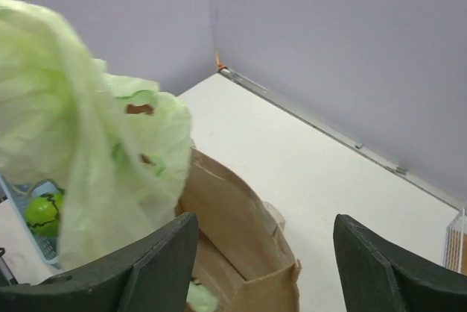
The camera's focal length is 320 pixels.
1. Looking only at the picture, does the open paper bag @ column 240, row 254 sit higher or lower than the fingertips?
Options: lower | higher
lower
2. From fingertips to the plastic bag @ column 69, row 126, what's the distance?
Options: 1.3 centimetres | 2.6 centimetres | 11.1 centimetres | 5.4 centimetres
11.1 centimetres
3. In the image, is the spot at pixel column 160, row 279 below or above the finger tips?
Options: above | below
below
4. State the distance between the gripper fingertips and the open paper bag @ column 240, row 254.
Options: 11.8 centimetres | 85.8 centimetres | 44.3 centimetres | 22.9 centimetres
44.3 centimetres
